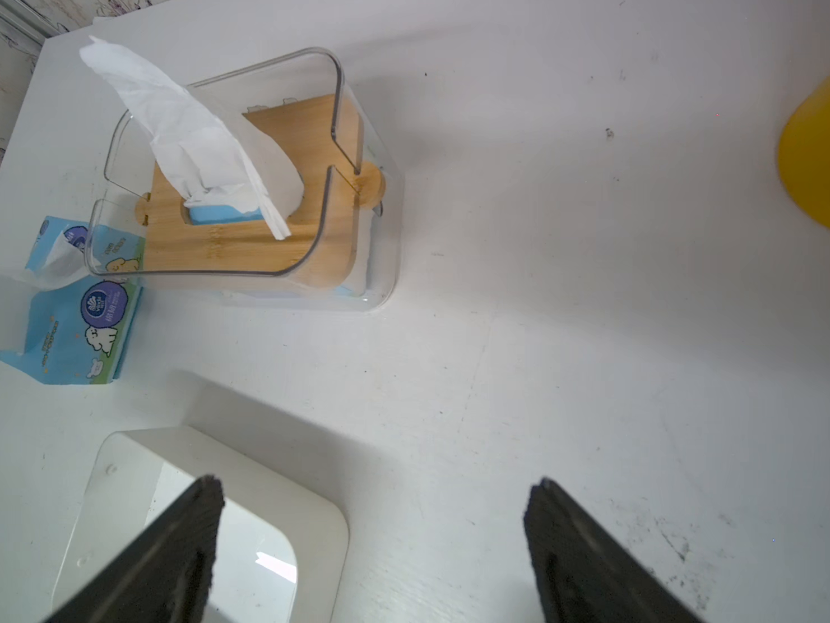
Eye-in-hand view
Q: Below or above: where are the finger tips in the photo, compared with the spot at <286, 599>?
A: The finger tips appear above the spot at <286, 599> in the photo.
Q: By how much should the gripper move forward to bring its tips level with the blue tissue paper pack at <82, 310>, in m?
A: 0.221 m.
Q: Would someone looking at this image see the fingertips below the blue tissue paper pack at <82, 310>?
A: Yes.
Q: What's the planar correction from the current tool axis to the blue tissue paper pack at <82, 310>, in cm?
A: It's 25.1 cm to the left and 7.9 cm down.
